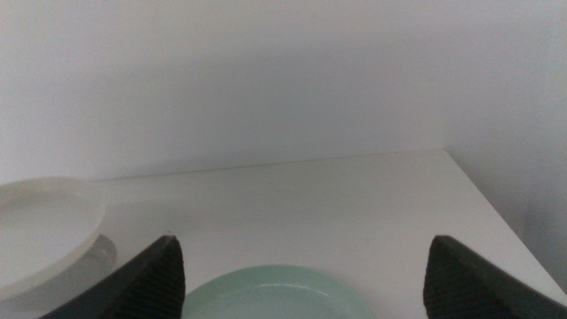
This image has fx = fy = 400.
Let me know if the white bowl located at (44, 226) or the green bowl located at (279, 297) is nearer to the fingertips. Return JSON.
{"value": "green bowl"}
